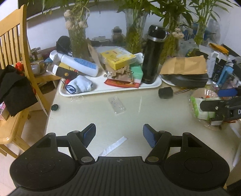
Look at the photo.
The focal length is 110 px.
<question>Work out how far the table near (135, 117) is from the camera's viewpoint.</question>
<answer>approximately 0.344 m</answer>
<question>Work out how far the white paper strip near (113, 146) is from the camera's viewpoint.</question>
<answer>approximately 0.276 m</answer>
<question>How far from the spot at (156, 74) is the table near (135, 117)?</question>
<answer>approximately 0.251 m</answer>
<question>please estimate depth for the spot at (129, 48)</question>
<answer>approximately 0.469 m</answer>
